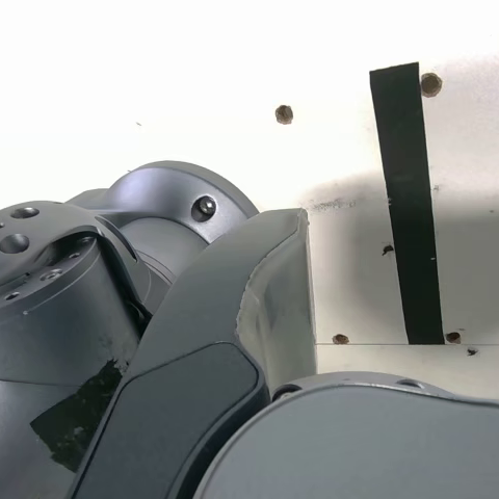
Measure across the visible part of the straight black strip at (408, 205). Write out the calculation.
True span: about 2.0 cm
Edge pixels: (389, 207), (431, 203)
Apparent span = sqrt((431 - 389)^2 + (207 - 203)^2) = 42 px
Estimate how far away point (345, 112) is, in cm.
17.9
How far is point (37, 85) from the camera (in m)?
0.208
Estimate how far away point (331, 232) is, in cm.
21.1
